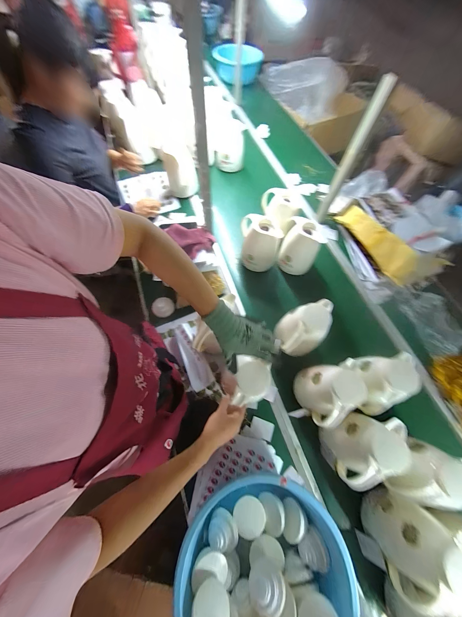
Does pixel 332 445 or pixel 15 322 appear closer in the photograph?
pixel 15 322

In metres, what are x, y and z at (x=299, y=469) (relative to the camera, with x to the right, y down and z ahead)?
(0.205, 0.482, 0.614)

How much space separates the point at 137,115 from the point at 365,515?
1.937 m

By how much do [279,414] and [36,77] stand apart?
1.396 m

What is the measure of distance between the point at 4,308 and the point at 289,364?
0.756 metres

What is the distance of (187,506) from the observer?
57.0 cm

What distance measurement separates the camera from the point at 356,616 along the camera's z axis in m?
0.414

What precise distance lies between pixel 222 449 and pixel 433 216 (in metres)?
1.826

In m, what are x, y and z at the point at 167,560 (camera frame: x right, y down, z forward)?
(-0.234, 0.926, 0.756)

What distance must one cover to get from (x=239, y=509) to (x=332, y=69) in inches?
93.65

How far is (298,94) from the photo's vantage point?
1549 millimetres

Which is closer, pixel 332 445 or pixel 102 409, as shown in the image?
pixel 102 409

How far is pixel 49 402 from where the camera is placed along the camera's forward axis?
197 mm

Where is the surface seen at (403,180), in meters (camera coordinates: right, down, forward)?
(1.436, -1.063, 1.712)

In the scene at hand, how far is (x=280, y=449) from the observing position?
0.632m

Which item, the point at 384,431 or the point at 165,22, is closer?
the point at 384,431

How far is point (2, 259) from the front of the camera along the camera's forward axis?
188 mm

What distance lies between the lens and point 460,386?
68.8 cm

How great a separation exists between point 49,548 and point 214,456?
439 millimetres

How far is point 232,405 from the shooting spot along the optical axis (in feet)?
1.660

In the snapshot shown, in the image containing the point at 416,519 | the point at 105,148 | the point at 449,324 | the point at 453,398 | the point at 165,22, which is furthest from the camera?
the point at 165,22

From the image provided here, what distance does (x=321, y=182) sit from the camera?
1173 millimetres

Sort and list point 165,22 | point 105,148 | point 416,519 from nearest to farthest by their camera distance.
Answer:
point 416,519, point 105,148, point 165,22
